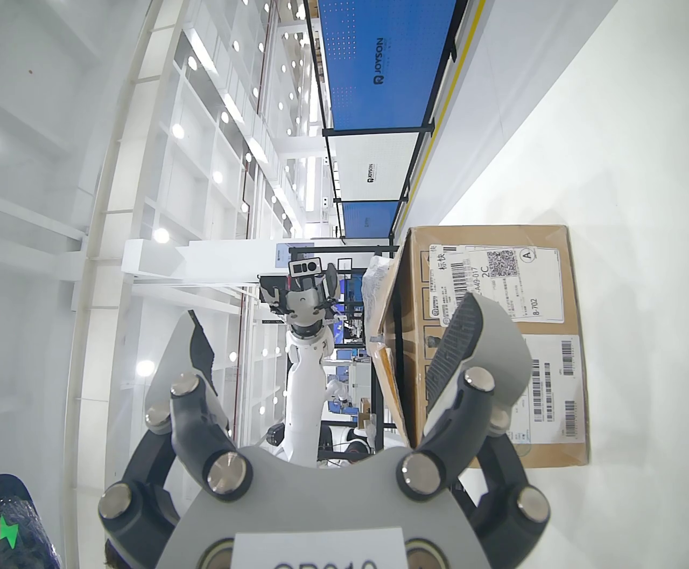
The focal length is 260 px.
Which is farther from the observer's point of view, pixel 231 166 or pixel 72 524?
pixel 231 166

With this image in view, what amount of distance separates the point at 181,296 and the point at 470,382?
4468 millimetres

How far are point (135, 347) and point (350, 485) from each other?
4117 millimetres

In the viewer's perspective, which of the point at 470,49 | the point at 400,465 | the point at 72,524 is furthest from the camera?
the point at 72,524

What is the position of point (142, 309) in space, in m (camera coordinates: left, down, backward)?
(2.566, 0.357, -3.317)

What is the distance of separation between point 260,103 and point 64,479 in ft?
21.840

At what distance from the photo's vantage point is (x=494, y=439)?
0.075 meters

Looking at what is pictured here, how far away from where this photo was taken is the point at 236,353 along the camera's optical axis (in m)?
4.896

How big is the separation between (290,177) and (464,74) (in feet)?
15.518

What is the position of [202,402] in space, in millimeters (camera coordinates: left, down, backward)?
(39, 34, -73)

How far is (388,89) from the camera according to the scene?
228.3cm

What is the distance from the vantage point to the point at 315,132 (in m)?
5.898

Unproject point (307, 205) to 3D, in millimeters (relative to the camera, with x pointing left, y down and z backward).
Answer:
(746, -1709, -5902)

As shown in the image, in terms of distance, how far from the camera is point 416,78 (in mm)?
2182

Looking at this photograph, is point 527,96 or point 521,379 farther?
point 527,96

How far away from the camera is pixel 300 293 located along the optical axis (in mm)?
456

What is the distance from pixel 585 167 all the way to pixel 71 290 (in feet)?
13.849

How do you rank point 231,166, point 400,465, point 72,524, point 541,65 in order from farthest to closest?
point 231,166, point 72,524, point 541,65, point 400,465

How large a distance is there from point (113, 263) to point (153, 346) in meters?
1.209

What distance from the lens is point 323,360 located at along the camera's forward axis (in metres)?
0.548

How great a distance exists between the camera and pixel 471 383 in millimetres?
69

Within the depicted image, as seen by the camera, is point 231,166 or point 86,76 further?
point 231,166

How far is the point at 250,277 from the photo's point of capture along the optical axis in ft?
11.258
